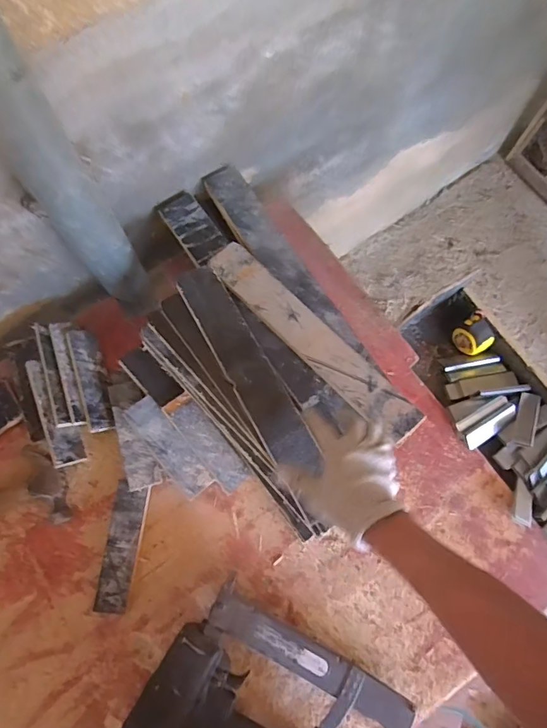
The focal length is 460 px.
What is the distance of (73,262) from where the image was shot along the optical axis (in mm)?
784

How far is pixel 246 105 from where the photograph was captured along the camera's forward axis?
0.722 meters

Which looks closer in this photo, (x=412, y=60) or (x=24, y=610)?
(x=24, y=610)

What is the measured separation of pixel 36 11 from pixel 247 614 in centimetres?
73.1

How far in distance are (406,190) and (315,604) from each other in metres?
1.195

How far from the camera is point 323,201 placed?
43.71 inches

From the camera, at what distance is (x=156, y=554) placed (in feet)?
2.266

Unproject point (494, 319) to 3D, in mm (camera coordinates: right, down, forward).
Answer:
(684, -138, 1431)

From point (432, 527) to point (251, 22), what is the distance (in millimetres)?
750

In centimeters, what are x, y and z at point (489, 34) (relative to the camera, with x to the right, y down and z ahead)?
(46.6, -71.3, 99.9)

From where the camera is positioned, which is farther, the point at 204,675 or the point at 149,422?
the point at 149,422

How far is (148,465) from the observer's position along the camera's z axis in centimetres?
69.8

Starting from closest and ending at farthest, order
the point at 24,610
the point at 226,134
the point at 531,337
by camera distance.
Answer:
the point at 24,610 < the point at 226,134 < the point at 531,337

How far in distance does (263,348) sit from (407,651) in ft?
1.564

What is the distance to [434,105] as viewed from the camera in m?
1.094

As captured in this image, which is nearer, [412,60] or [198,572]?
[198,572]

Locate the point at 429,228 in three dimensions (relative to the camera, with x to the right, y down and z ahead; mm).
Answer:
(511, -443, 1512)

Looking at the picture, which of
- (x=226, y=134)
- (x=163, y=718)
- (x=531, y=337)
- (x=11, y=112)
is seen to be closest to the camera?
(x=11, y=112)

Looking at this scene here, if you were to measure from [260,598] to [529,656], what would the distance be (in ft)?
1.330

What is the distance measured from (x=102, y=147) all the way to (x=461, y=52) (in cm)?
81.8

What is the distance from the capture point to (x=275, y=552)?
0.686 m

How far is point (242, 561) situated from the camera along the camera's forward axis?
2.251 ft

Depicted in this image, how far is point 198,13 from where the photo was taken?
54.6cm
